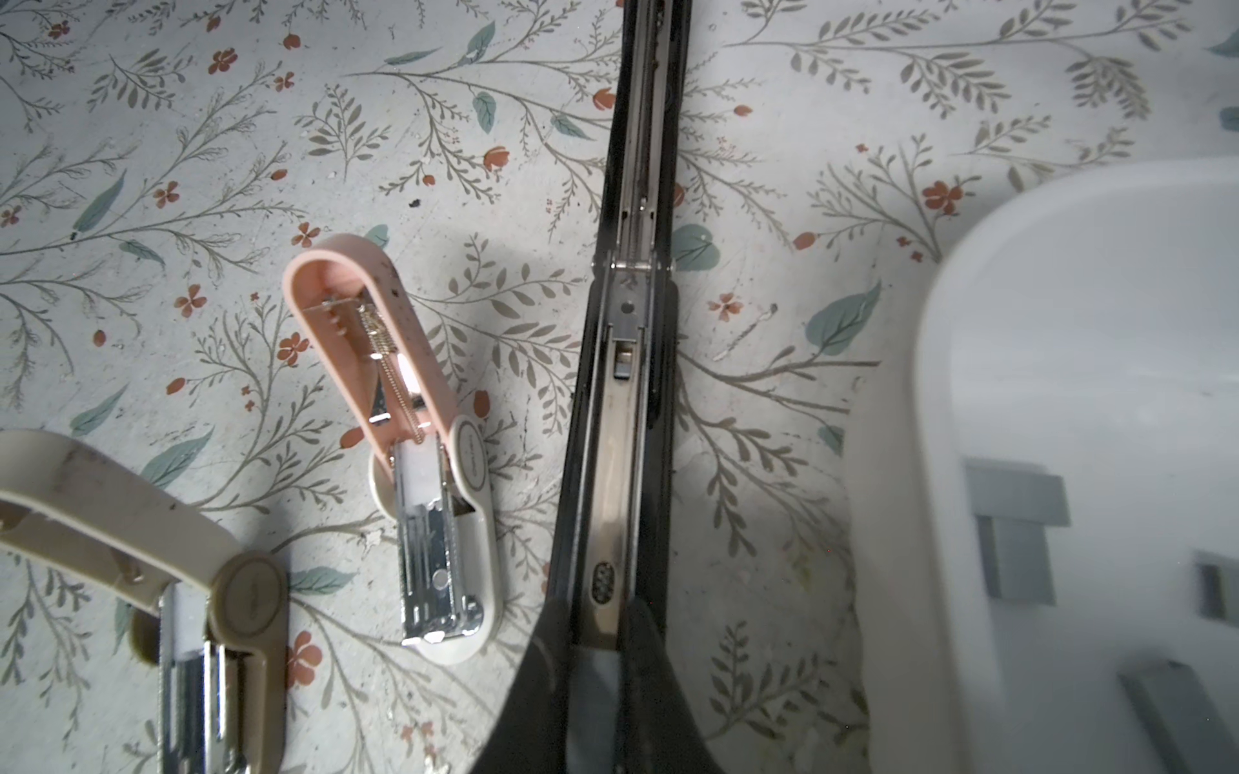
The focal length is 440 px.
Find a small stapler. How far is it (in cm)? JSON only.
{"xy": [346, 297], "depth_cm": 10.8}
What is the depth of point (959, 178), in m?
0.159
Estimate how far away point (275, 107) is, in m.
0.215
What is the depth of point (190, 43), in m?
0.239
